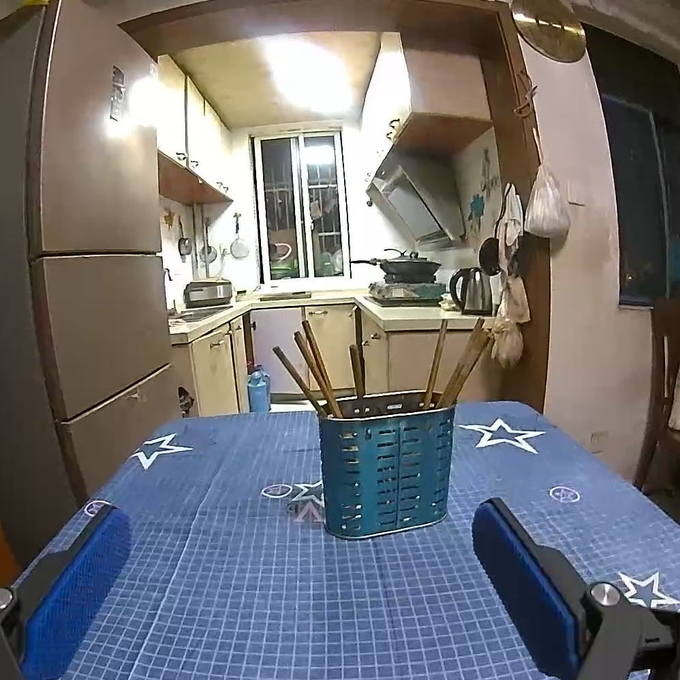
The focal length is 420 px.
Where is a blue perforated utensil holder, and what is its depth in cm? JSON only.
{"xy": [388, 454], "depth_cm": 41.9}
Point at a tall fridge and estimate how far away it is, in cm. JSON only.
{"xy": [40, 159], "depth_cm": 62.8}
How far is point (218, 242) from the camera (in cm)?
335.1
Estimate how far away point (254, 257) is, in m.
3.422
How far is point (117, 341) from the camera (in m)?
0.981
